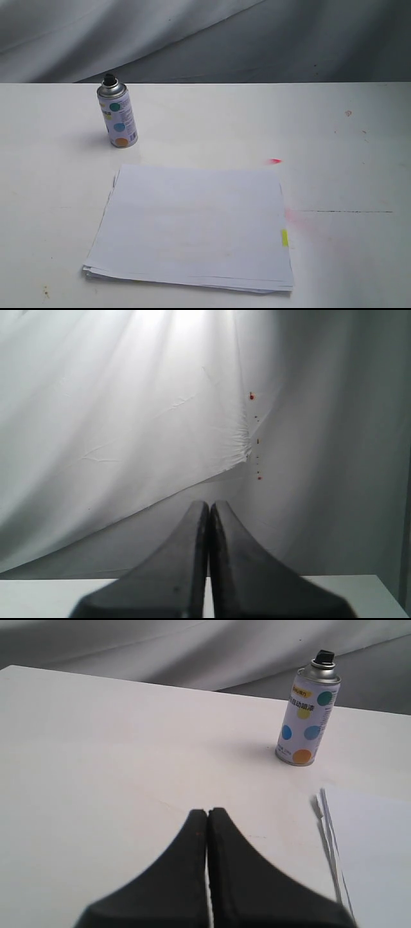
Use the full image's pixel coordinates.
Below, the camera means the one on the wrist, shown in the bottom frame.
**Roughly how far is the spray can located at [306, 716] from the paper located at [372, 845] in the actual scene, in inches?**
7.0 inches

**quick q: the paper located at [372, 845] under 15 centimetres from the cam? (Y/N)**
N

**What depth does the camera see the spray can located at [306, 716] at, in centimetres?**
43.1 centimetres

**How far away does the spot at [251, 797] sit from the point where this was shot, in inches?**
15.9 inches

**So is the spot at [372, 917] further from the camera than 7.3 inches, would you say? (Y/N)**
Y

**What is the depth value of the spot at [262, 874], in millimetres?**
74 millimetres

